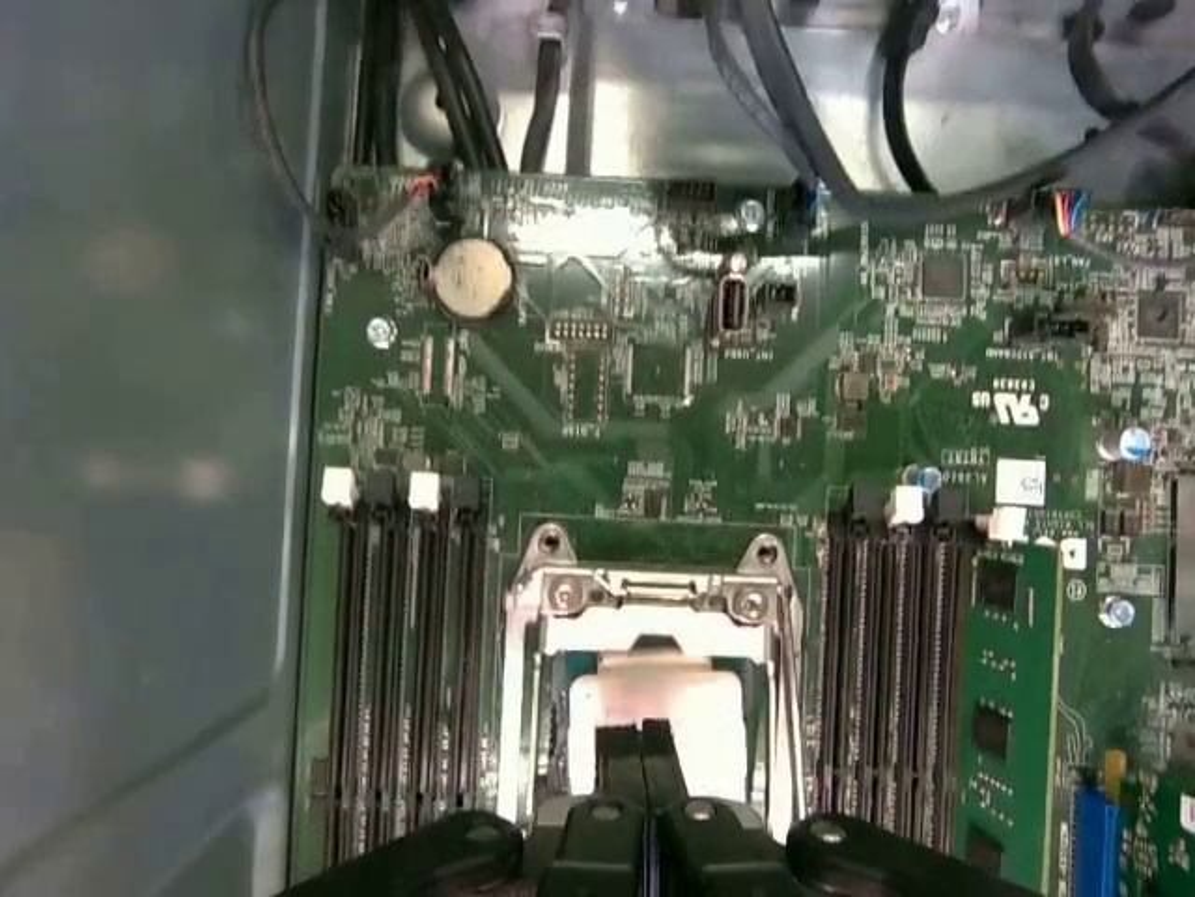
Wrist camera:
Question: If the cpu cover seen at 645,595 marks the destination, how far should the green memory module seen at 1011,692 travel left/right, up/down and forward/back as the camera sees it? Measure in cm.
Answer: 8.3 centimetres to the left; 2.0 centimetres up; 1.6 centimetres forward

Question: Which horizontal direction does the coin battery take toward the green memory module in this image, right or left?
Answer: Right

Question: which way does the green memory module move in the image to get to the coin battery, up or down?
Answer: Up

Question: If the green board seen at 618,413 were picked up and set down at the green memory module, which way would it have moved across the image: left or right?
Answer: Right

